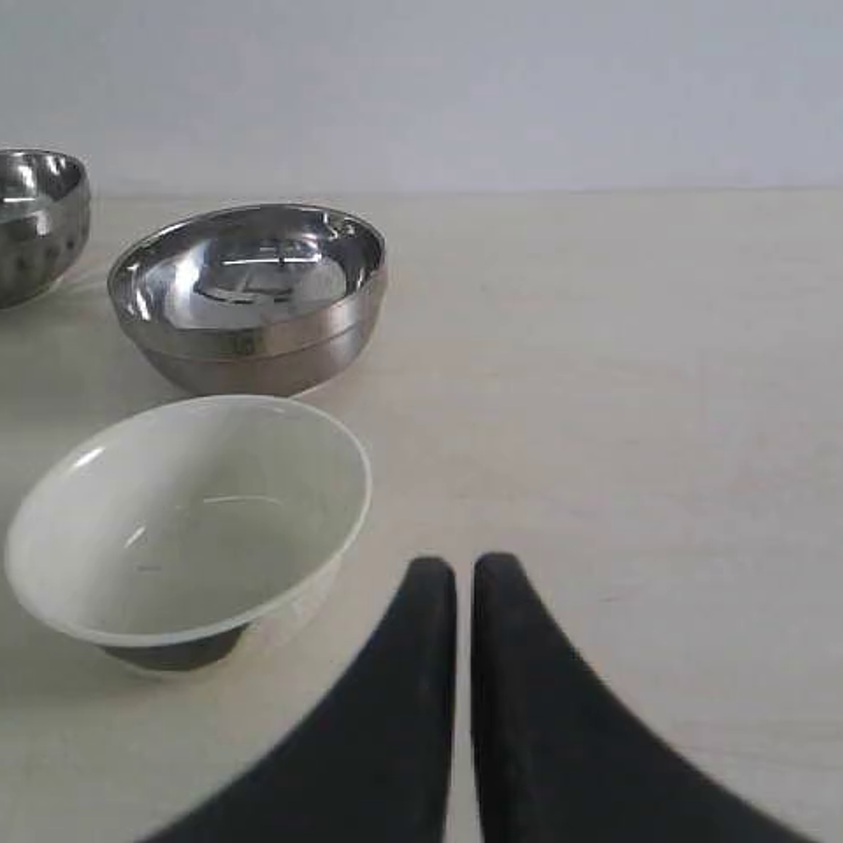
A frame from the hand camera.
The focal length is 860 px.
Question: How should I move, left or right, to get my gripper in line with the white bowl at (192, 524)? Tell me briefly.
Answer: For the white bowl at (192, 524), it's left.

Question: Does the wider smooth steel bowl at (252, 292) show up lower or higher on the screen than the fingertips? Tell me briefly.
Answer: In the image, the wider smooth steel bowl at (252, 292) appears higher than the fingertips.

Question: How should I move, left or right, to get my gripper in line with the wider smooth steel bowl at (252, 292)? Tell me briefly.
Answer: For the wider smooth steel bowl at (252, 292), it's left.

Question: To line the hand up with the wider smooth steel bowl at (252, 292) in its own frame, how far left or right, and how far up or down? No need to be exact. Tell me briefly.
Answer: It's 12 cm to the left and 5 cm down.

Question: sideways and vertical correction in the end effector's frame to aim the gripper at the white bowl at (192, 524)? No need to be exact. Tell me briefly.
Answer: Move 12 cm to the left and 12 cm down.

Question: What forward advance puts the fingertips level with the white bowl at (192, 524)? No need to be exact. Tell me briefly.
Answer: Something like 24 cm.

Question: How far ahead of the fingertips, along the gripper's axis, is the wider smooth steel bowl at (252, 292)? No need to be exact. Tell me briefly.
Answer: Roughly 39 cm.

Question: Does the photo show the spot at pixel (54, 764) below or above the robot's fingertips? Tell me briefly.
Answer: In the photo, the spot at pixel (54, 764) is below the robot's fingertips.

